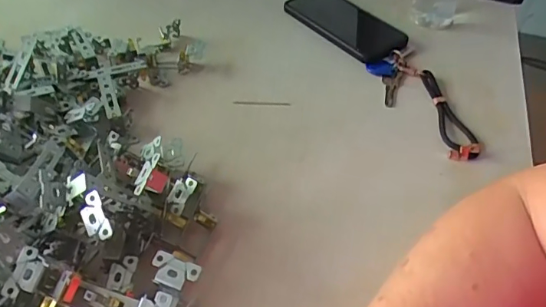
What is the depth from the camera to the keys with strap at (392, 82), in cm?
52.1
